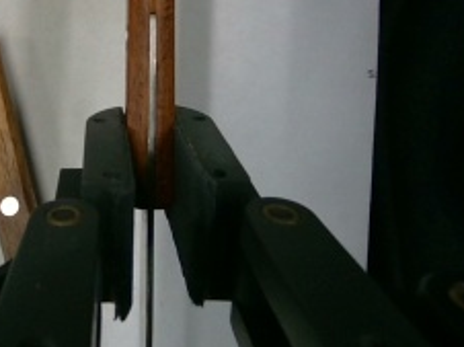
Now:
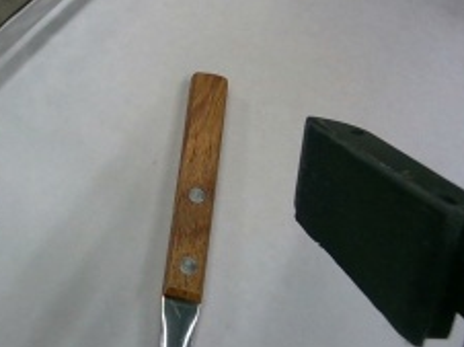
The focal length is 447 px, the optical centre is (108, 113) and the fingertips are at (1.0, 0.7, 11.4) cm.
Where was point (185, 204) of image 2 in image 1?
[1, 220]
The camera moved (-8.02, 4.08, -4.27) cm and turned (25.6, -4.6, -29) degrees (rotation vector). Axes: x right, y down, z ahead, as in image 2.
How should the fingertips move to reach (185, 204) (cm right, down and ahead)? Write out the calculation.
Match in image 1: (1, 220)
Lens distortion: small
Corrected for the turn = (1, 220) rotated by (-25.6, 4.6, 29) degrees = (-81, 382)
Parallax in x = -81 - 185 = -266 px
Pixels from centre = -81 - 108 = -189 px
Depth = (focal length * move right - pixels from centre * move ahead) / parallax = (447 * (-8.02) - (-189) * (-4.27)) / (-266) = (-3584.94 - 807.03) / (-266) = -4391.97 / (-266) = 16.5 cm
Right of the camera = (x - centre x) * depth / focal length = (185 - 108) * 16.5 / 447 = 2.8 cm
Down from the camera = (y - centre y) * depth / focal length = (204 - 113) * 16.5 / 447 = 3.4 cm
Offset = (right, down, depth) - fingertips = (2.8, 3.4, 16.5) - (1.0, 0.7, 11.4) = (1.8, 2.7, 5.1) cm
Between the fingers? no
